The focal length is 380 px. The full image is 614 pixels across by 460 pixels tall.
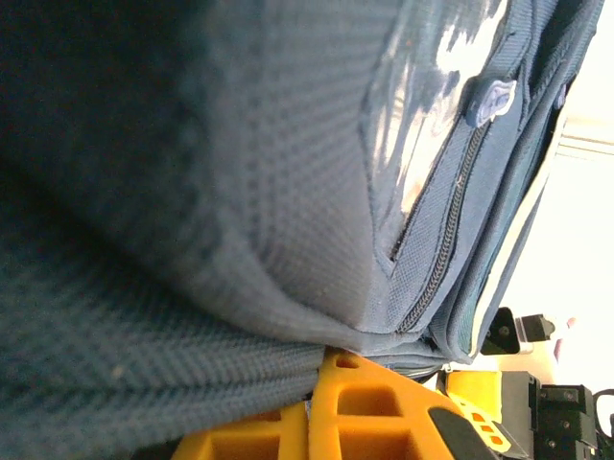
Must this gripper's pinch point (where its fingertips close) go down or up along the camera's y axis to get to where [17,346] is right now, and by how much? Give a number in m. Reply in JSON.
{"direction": "up", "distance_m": 0.022}

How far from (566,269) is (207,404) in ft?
2.899

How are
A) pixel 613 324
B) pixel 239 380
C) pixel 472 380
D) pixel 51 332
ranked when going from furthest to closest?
pixel 613 324 > pixel 472 380 > pixel 239 380 > pixel 51 332

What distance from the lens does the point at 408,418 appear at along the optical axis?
61 millimetres

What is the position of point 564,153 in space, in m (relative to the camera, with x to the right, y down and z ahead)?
(0.573, -0.168, 0.818)

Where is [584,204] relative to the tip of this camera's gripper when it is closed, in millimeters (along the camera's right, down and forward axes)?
(578, -87, 676)

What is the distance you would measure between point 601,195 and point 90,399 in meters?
0.957

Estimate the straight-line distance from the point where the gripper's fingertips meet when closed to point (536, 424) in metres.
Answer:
0.259

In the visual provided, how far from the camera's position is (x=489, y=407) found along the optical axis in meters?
0.249

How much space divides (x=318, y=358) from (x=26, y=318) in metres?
0.055

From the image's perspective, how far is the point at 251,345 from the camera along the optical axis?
0.214 feet

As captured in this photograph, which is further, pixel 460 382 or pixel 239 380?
pixel 460 382

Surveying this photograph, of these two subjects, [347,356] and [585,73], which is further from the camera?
[585,73]

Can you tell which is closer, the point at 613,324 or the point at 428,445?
the point at 428,445

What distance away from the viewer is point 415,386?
0.070 meters

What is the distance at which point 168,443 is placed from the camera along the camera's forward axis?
0.054 m

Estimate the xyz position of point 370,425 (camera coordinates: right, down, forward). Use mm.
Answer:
(11, 31, 59)

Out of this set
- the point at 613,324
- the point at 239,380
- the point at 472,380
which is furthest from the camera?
the point at 613,324

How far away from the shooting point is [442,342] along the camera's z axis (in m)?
0.199

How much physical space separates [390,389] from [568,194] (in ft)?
2.981

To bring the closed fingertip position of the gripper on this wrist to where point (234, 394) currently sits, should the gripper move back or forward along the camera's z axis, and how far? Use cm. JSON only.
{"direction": "back", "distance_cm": 3.3}

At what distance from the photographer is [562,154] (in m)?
0.821

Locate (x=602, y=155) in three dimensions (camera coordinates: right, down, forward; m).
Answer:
(0.624, -0.156, 0.779)

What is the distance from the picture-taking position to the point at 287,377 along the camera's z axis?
7.0 cm

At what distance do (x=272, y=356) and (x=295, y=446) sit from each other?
0.018 meters

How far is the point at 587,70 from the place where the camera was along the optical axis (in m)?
0.681
